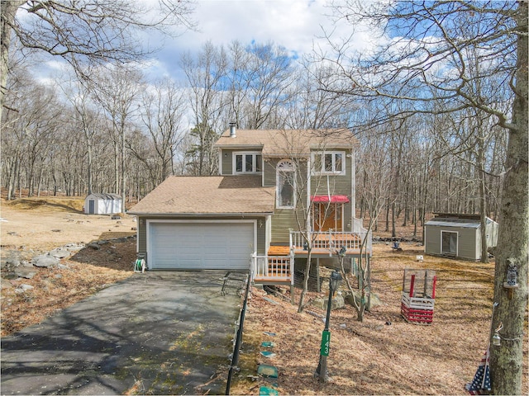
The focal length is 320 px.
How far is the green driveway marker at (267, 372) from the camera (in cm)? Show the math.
Edges: (257, 368), (278, 373)
Real span across the line of sight ~ 33.1 cm
Span in the image = sqrt((278 - 257)**2 + (373 - 368)**2) = 22 px
Distance from the camera = focal length * real span / span in the image = 320 * 33.1 / 22 = 481.5 cm
